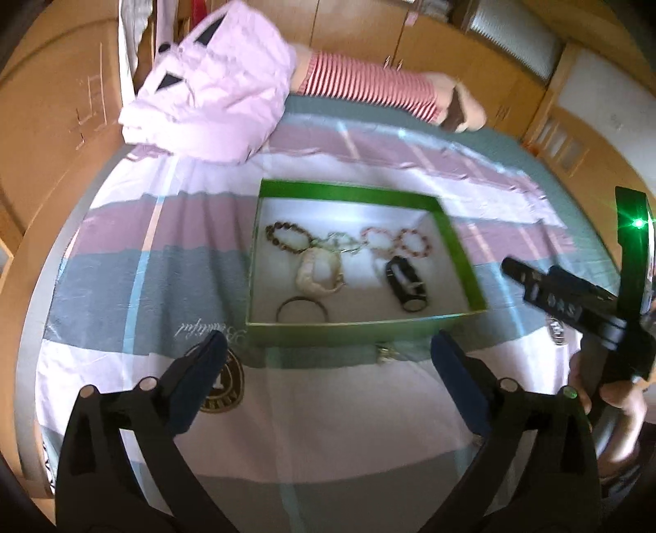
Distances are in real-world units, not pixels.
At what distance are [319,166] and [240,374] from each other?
39.9 centimetres

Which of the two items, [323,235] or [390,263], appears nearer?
[390,263]

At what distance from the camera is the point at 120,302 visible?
245mm

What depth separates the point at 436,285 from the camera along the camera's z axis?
35.2 centimetres

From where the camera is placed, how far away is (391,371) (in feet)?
0.880

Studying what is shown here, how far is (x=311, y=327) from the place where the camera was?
0.712ft

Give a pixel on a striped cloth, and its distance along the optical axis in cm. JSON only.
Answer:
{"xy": [123, 254], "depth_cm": 28.5}

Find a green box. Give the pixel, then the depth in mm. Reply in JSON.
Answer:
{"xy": [451, 242], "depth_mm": 338}

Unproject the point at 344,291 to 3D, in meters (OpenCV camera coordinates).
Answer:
(0.020, 0.038, 0.321)

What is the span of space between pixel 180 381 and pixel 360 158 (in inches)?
21.57

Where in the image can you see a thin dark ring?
(301, 313)

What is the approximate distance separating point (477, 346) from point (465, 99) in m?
0.983

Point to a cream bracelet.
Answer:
[319,274]

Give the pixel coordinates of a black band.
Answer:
[406, 289]

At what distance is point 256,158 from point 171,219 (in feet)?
0.700

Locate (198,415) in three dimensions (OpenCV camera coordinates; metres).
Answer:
(-0.134, 0.158, 0.200)

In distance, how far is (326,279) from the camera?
324 millimetres

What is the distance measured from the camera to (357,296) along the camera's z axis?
319 mm

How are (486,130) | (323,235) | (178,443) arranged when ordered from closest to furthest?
(178,443) < (323,235) < (486,130)

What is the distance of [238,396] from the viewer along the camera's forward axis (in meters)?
0.223

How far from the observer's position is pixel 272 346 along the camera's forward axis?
26.0cm

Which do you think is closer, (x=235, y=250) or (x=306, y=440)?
(x=306, y=440)

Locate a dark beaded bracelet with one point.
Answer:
[286, 236]
